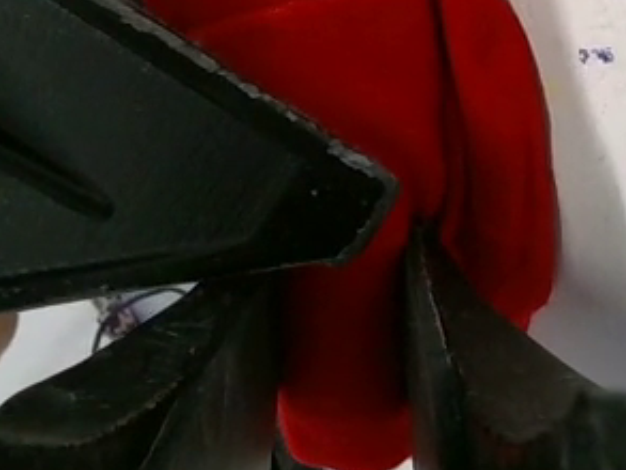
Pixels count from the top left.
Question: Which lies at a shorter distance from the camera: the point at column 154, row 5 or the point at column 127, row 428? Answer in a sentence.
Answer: The nearer to the camera, of the point at column 154, row 5 and the point at column 127, row 428, is the point at column 127, row 428.

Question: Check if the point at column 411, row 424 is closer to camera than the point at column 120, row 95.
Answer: no

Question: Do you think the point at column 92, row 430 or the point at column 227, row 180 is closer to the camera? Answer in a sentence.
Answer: In the comparison between the point at column 92, row 430 and the point at column 227, row 180, the closer to the camera is the point at column 92, row 430.

